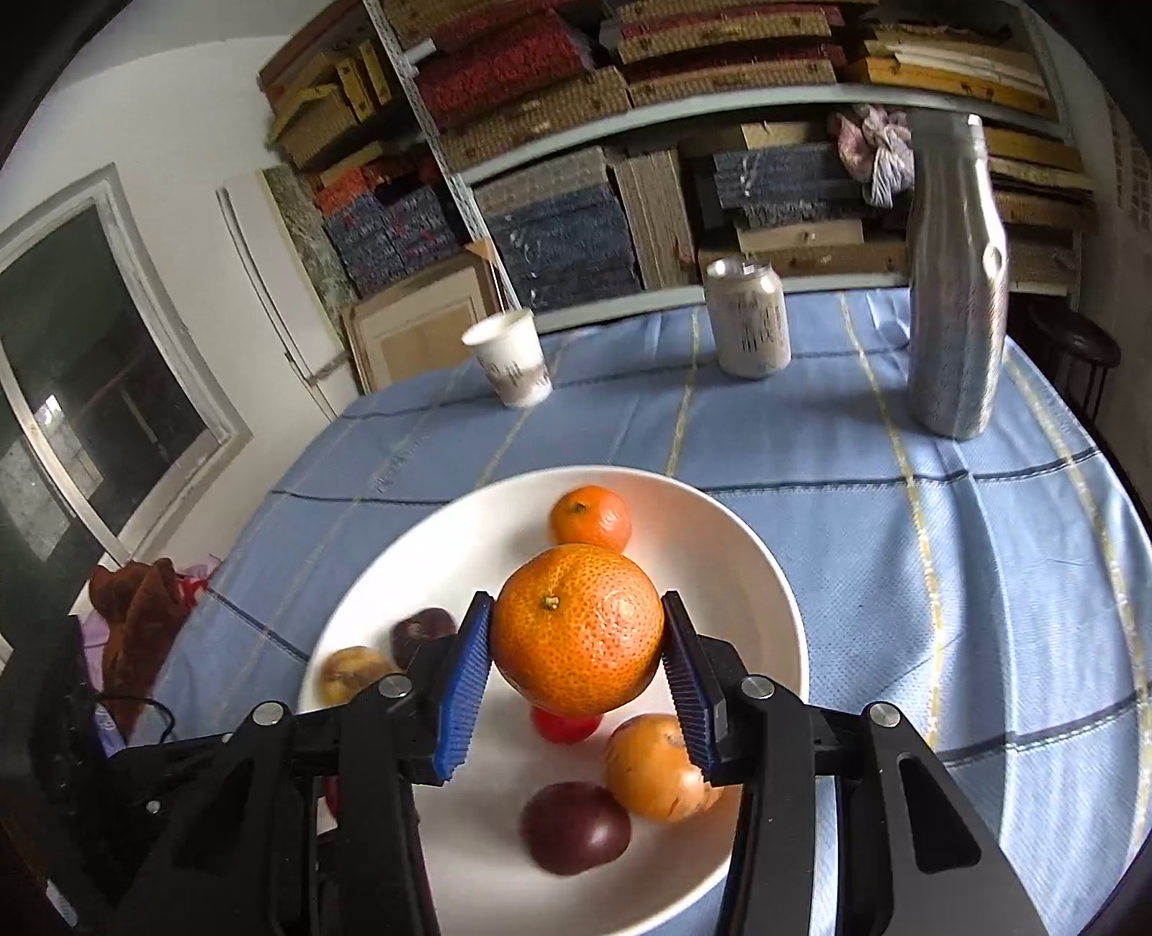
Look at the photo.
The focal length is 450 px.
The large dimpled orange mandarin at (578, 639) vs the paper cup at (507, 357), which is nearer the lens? The large dimpled orange mandarin is nearer the lens.
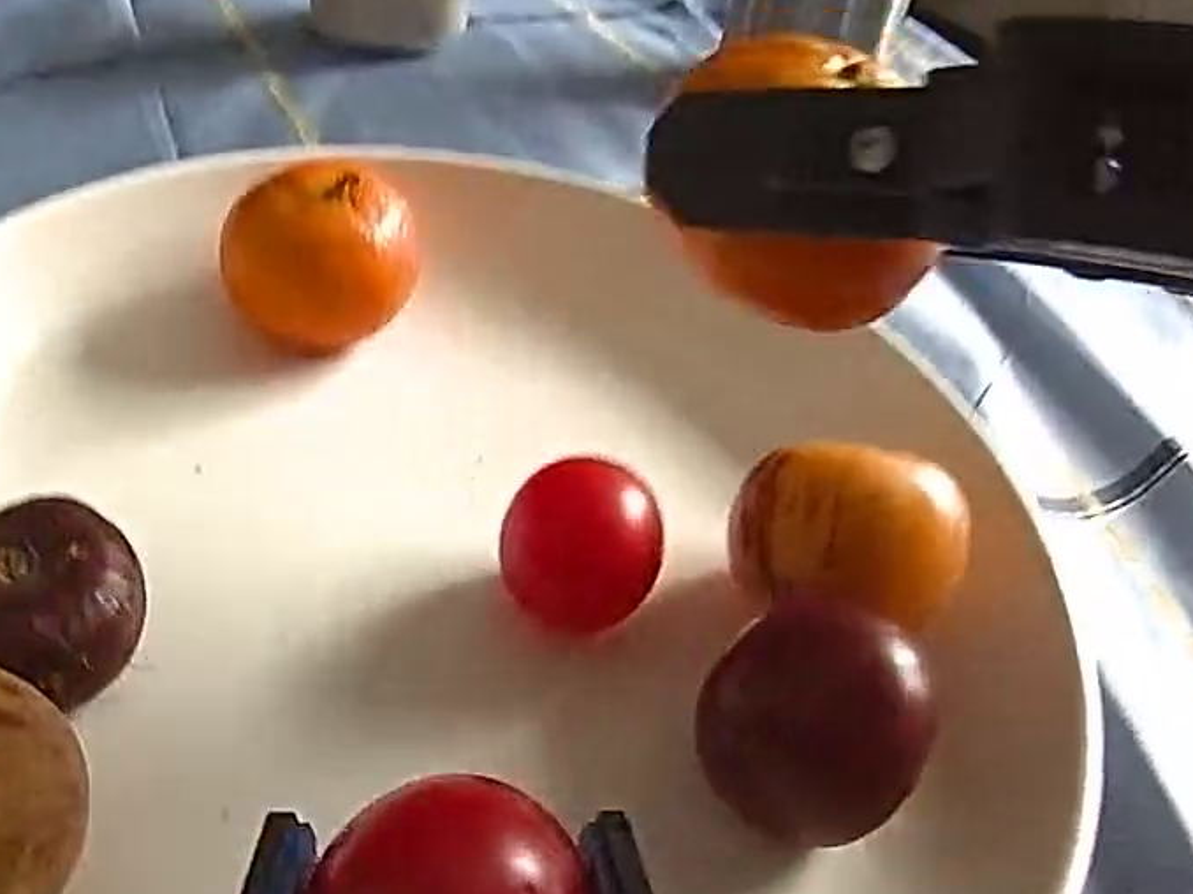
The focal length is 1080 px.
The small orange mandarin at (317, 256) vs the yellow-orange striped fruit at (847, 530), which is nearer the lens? The yellow-orange striped fruit is nearer the lens.
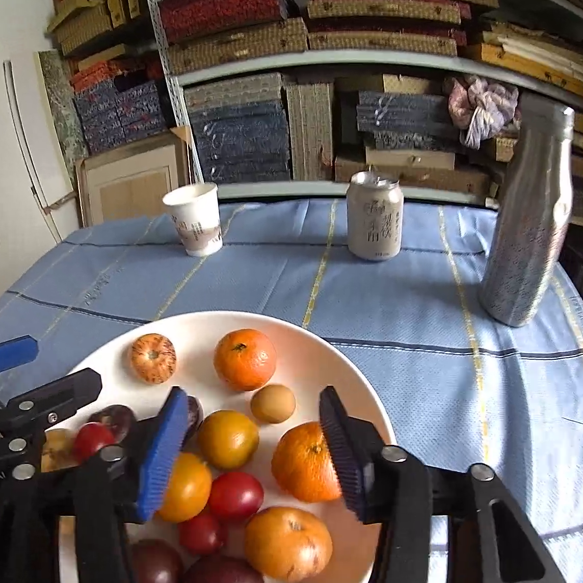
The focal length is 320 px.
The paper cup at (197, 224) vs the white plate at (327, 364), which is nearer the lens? The white plate is nearer the lens.
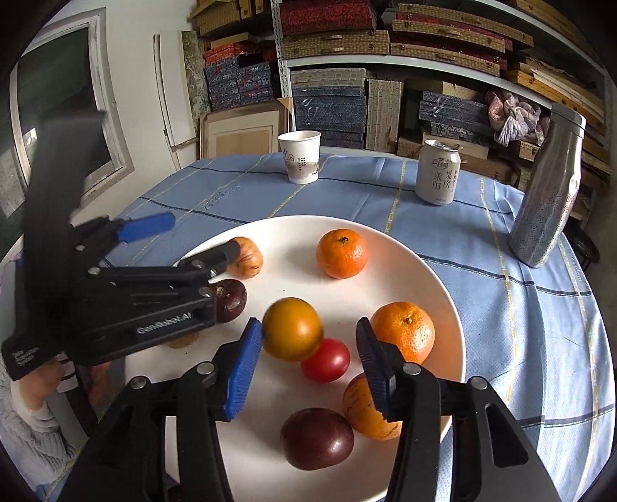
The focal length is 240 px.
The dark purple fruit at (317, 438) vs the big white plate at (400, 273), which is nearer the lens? The dark purple fruit is nearer the lens.
